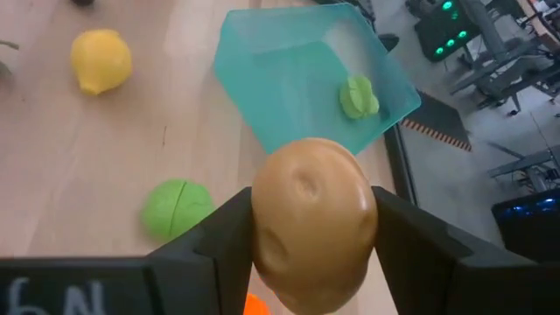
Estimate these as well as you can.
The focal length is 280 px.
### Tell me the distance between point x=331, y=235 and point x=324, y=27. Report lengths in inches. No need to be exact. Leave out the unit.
17

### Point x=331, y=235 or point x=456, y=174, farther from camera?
point x=456, y=174

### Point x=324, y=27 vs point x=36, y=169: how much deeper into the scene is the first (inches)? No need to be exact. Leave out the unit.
9

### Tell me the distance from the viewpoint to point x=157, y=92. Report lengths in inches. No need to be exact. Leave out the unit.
11

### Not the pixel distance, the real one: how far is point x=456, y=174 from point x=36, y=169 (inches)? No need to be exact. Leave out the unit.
97

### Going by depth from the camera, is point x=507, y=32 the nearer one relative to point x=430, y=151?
No

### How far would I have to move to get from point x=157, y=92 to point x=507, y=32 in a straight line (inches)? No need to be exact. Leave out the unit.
140

